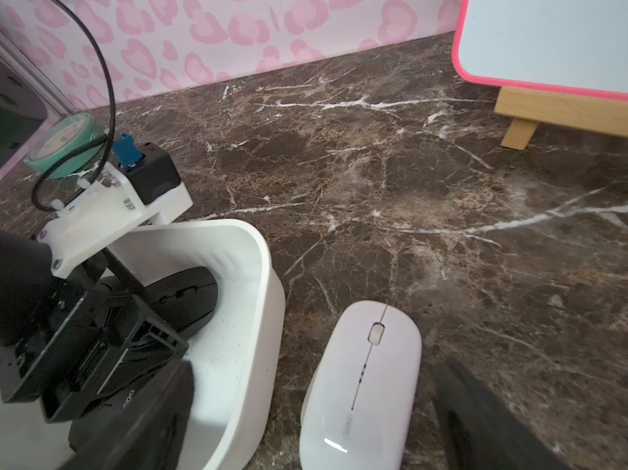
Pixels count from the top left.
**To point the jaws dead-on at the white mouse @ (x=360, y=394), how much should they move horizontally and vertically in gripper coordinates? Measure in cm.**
right by 2.9 cm, then down by 8.0 cm

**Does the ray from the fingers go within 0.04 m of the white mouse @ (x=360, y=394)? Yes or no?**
no

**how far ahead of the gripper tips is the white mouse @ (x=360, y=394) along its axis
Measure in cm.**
4.6 cm

